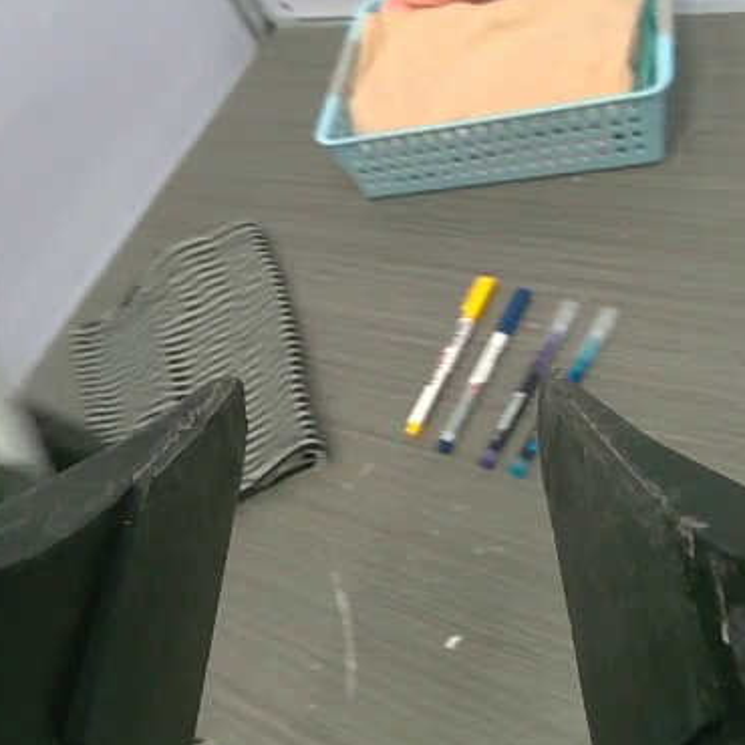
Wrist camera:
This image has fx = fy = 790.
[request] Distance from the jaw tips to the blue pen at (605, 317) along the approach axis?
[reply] 0.270 m
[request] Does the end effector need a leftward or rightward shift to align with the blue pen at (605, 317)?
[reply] right
